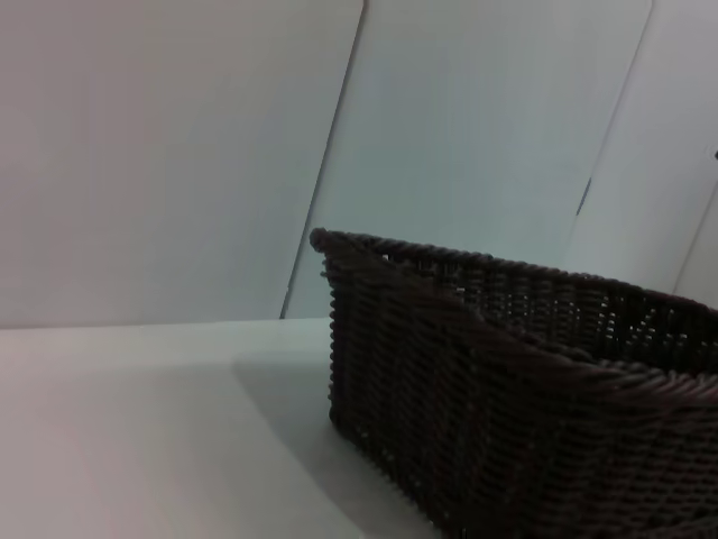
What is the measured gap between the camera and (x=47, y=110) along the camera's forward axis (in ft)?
1.380

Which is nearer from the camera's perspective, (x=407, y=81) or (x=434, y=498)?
(x=434, y=498)

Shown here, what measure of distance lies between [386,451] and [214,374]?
0.146 metres

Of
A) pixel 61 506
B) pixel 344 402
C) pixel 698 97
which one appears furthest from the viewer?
pixel 698 97

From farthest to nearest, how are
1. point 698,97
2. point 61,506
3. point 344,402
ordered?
point 698,97
point 344,402
point 61,506

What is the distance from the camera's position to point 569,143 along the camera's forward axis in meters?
0.693

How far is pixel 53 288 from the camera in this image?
46.8 cm

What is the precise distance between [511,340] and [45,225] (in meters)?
0.311

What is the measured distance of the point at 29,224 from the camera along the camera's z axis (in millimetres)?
442

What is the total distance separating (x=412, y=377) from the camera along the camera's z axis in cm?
37.3

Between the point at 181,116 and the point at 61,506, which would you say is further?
the point at 181,116

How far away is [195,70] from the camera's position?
0.462 metres

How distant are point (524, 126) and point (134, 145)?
36.5 centimetres

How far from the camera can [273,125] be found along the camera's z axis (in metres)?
0.510

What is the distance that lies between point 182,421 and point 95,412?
49 millimetres

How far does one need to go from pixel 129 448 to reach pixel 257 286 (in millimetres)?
216

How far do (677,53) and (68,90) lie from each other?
614 millimetres

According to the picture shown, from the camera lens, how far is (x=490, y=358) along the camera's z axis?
0.312 metres

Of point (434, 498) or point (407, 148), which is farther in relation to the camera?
point (407, 148)

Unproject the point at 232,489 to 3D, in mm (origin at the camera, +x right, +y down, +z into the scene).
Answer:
(-63, 115, 364)

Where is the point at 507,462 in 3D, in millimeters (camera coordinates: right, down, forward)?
(74, 90, 328)

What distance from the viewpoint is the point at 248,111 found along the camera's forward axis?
19.45 inches

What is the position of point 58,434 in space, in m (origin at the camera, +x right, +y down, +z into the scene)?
(-0.157, 0.087, 0.369)
